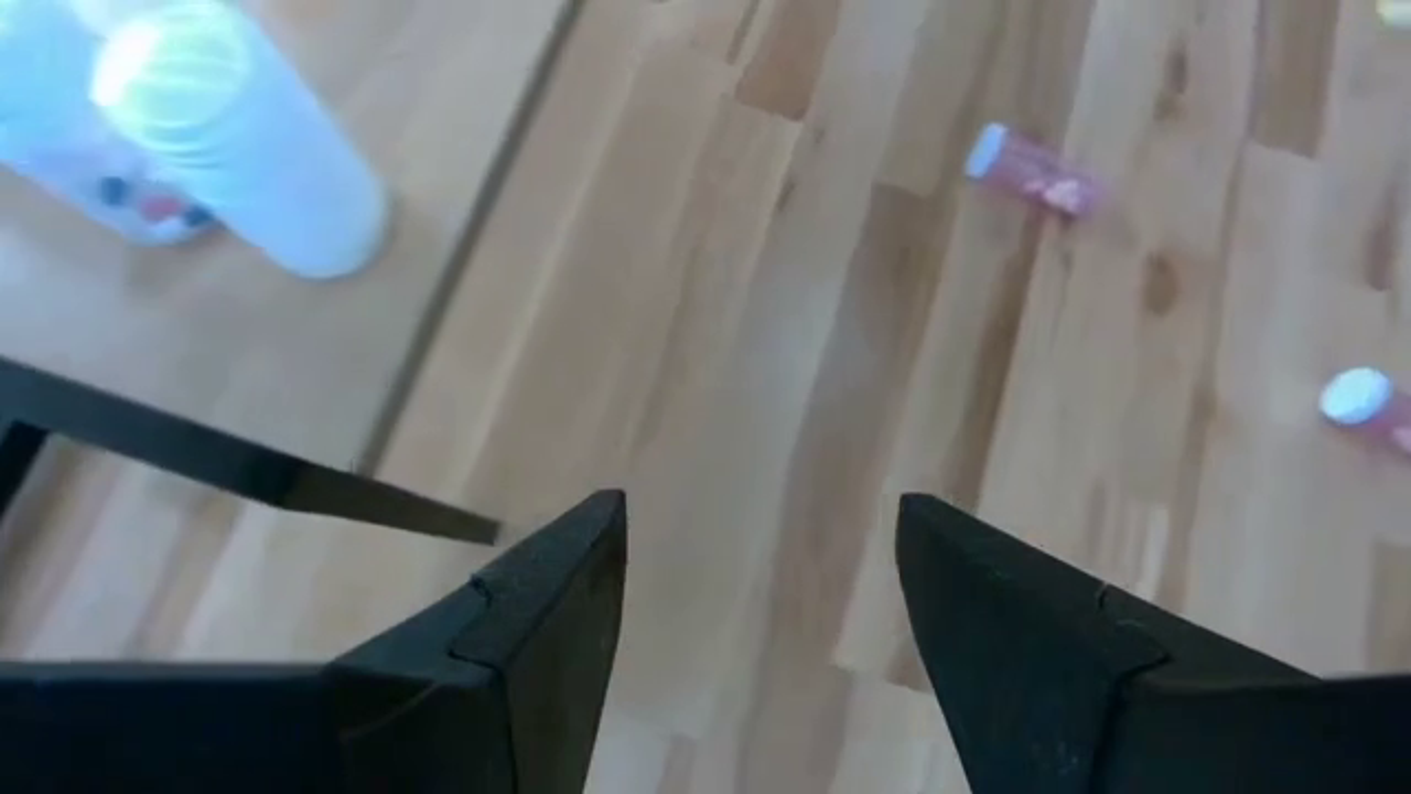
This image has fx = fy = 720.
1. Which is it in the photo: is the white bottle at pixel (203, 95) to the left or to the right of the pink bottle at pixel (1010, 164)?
left
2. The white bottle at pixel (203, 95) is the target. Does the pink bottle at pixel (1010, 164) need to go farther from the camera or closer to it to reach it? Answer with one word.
closer
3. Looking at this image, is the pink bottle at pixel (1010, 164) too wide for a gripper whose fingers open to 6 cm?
nope
